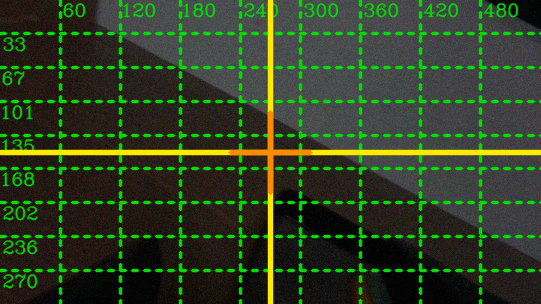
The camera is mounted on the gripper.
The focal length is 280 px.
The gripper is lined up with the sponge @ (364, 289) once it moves 10 centimetres right and 19 centimetres down.
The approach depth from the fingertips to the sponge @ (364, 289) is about 13 centimetres.
